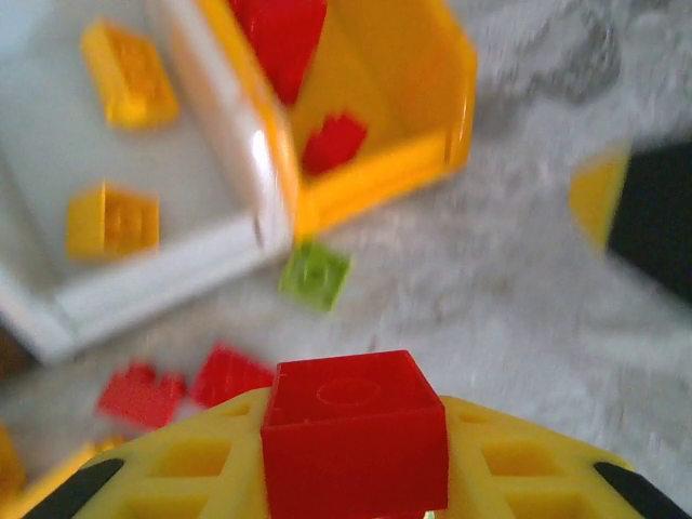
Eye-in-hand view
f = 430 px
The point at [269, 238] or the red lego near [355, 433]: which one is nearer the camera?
The red lego near [355, 433]
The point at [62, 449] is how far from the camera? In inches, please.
7.8 inches
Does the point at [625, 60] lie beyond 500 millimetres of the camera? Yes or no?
No
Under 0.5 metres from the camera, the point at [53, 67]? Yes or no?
Yes
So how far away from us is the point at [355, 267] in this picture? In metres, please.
0.257 metres
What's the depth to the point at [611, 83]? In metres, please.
0.352 metres
